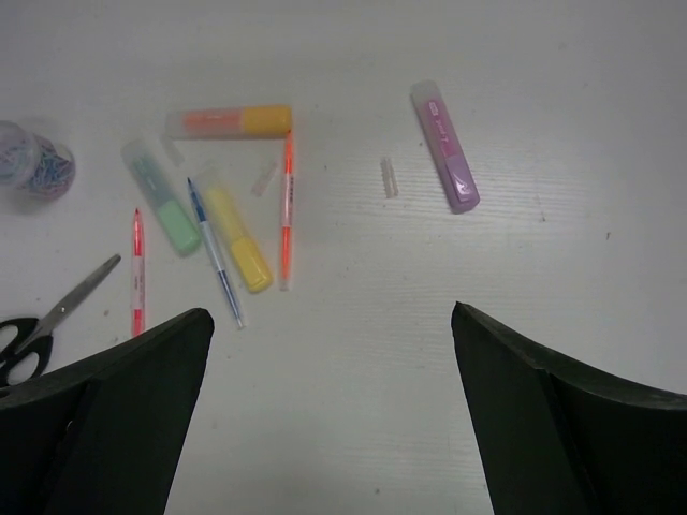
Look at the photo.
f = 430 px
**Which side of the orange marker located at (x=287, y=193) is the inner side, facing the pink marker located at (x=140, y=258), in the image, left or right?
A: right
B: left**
B

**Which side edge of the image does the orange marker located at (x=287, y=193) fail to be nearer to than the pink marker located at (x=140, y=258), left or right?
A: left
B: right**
A

